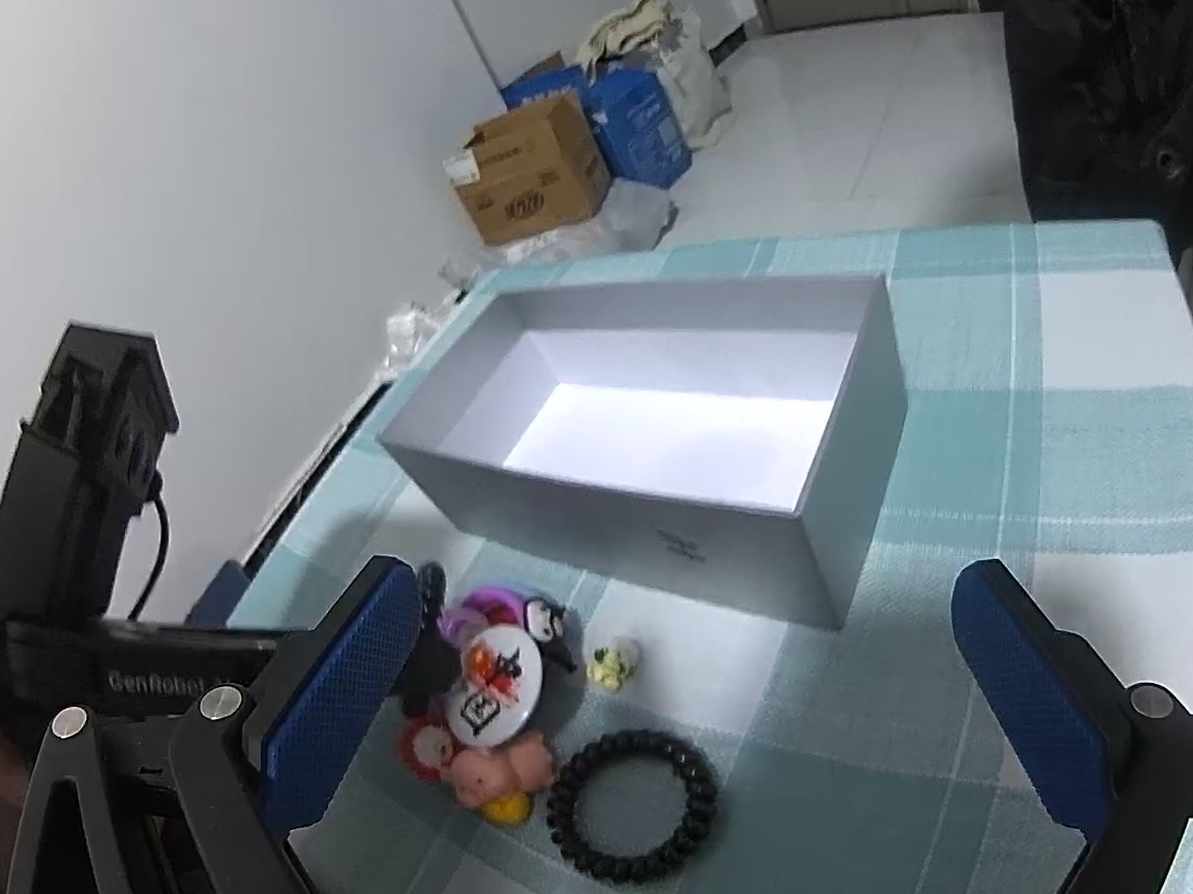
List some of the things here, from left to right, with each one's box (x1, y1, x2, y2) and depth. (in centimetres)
white plastic bag: [380, 300, 452, 381], 111.3 cm
gray open box: [382, 276, 906, 627], 25.4 cm
white plastic bag: [440, 179, 675, 292], 124.4 cm
pink toy figurine: [444, 732, 556, 809], 15.6 cm
brown cardboard box: [445, 92, 610, 244], 113.4 cm
small yellow figurine: [478, 792, 533, 827], 15.7 cm
blue box: [502, 66, 691, 189], 133.6 cm
black beaded bracelet: [546, 729, 718, 884], 15.2 cm
small yellow figurine: [587, 638, 639, 692], 18.9 cm
white plastic bag: [627, 8, 730, 150], 156.6 cm

